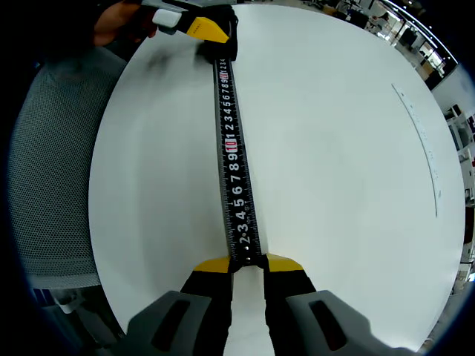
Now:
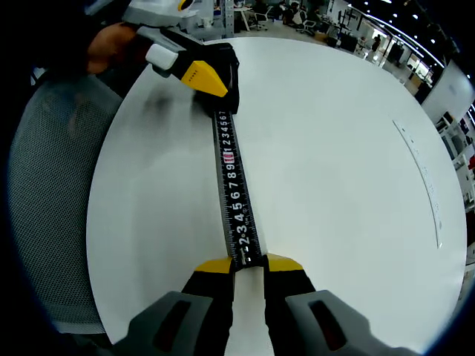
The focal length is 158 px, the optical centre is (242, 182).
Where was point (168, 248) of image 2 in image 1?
[164, 175]
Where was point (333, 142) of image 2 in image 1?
[328, 89]
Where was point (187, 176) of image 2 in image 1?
[187, 111]
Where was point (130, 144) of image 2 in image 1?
[135, 95]
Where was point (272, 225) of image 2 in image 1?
[265, 151]
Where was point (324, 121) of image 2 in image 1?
[320, 72]
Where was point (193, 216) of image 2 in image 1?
[190, 144]
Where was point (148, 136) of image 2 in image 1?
[152, 85]
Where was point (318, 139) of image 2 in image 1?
[313, 85]
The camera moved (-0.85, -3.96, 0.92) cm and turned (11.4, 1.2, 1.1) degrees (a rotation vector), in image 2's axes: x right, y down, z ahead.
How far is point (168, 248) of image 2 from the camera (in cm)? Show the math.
In image 1: (164, 175)
Lens distortion: too large to triangulate
Depth ~ 12.8 cm
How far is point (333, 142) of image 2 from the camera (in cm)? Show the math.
In image 1: (328, 89)
Lens distortion: too large to triangulate
Depth ~ 17.7 cm
